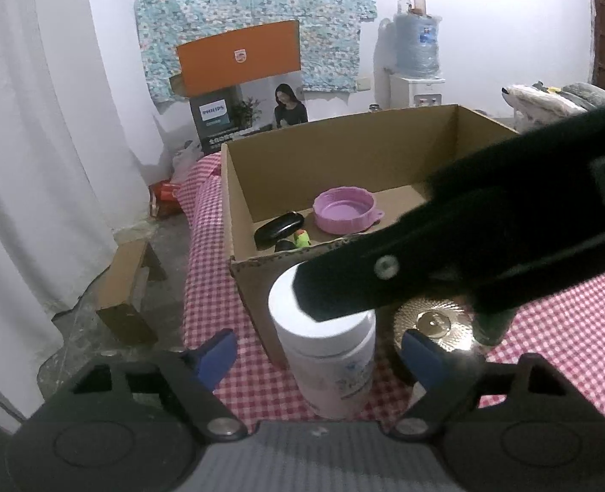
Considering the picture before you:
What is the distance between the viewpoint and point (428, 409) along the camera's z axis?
2.52 inches

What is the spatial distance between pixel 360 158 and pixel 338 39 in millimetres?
1574

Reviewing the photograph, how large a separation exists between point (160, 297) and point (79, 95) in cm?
108.4

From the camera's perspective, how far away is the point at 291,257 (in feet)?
0.558

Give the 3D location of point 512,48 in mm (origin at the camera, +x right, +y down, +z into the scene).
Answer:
(1448, -1426, 1575)

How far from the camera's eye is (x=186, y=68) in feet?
3.121

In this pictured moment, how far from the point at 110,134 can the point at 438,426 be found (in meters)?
1.653

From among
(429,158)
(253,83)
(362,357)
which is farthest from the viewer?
(253,83)

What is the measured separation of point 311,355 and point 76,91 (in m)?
1.662

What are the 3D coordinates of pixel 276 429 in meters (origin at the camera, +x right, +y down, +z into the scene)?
(-0.006, 0.038, 0.059)

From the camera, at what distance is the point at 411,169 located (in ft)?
1.298

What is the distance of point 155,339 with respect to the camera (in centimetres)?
85.5

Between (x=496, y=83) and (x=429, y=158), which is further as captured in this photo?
(x=496, y=83)

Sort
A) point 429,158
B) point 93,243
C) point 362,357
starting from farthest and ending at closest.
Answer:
point 93,243 → point 429,158 → point 362,357

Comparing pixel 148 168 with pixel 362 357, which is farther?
pixel 148 168

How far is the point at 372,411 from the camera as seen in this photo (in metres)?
0.195

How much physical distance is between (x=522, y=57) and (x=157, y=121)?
8.241 ft

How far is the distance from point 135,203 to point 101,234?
0.240 m

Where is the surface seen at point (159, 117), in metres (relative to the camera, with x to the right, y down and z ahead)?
(-0.837, -0.754, 1.629)

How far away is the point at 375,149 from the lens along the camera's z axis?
0.370m

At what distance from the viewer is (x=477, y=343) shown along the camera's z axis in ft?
0.704

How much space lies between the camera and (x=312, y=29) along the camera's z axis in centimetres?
147.8
